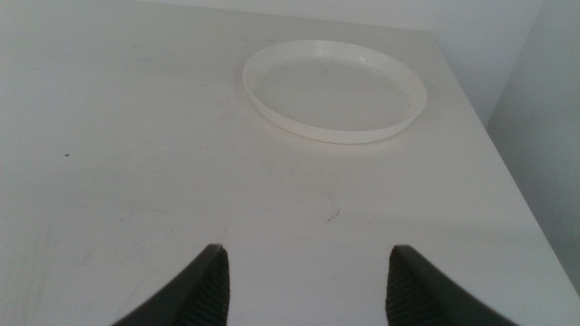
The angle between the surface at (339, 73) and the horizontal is 1°.
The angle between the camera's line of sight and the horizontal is 40°.
